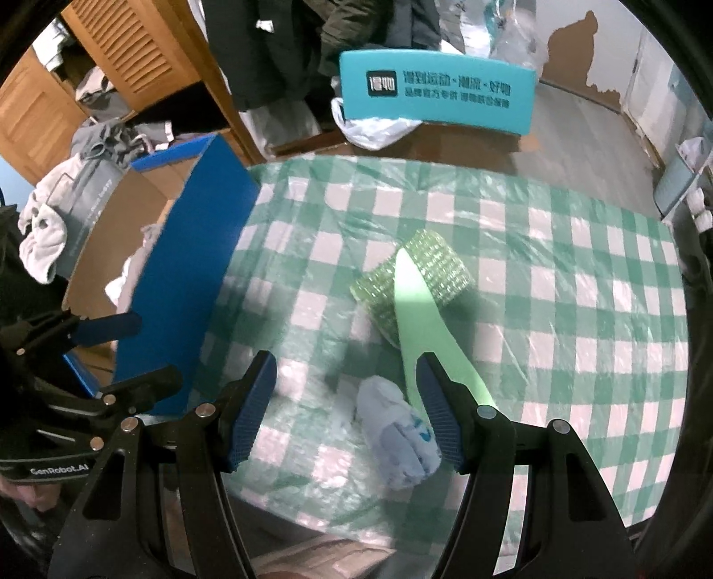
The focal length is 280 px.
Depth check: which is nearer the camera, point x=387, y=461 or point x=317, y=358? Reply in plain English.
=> Point x=387, y=461 is closest.
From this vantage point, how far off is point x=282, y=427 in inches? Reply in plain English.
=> 8.9 inches.
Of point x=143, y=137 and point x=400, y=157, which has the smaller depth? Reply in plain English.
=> Point x=400, y=157 is the nearer one.
